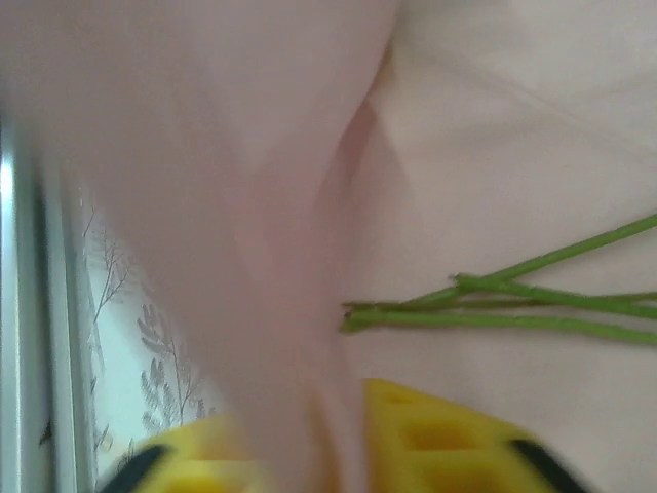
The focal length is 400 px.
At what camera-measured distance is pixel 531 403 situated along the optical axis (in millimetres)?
161

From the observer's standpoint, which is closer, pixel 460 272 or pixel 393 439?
pixel 393 439

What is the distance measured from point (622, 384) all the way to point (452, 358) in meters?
0.067

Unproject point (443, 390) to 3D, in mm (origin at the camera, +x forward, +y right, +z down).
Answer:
(167, 47, 60)

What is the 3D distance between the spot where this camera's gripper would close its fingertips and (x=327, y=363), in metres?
0.086

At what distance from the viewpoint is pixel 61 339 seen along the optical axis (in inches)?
7.54

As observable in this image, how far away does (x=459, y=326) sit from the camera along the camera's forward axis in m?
0.173

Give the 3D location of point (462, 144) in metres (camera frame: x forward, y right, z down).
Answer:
(0.196, 0.064, -0.050)

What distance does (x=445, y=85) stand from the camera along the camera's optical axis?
0.206 m

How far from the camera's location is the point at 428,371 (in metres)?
0.170

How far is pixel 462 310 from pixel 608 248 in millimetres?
70

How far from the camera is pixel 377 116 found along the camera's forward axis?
0.206m

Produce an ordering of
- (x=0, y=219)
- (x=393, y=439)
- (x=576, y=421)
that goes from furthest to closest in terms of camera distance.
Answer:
(x=0, y=219)
(x=576, y=421)
(x=393, y=439)

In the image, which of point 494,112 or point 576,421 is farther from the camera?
point 494,112

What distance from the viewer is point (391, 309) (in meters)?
0.178

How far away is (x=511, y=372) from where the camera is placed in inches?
6.51

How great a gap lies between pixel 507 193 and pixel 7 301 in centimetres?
25.2

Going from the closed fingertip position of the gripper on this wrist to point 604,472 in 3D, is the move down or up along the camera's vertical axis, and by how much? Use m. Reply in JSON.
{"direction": "down", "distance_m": 0.051}

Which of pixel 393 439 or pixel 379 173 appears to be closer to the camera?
pixel 393 439

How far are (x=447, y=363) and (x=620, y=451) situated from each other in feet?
0.233

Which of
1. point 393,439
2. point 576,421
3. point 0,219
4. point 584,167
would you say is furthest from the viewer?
point 0,219

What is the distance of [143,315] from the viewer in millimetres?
192

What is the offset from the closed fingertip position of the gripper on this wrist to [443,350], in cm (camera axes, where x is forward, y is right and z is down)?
(7.8, 4.7, 0.9)

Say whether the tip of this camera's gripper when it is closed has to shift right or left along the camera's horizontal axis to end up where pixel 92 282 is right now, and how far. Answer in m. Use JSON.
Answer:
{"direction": "left", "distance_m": 0.122}

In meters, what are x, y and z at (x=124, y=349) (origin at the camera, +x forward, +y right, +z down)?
(0.189, -0.098, 0.049)

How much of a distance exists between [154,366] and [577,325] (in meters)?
0.188

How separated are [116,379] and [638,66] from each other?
0.294 m
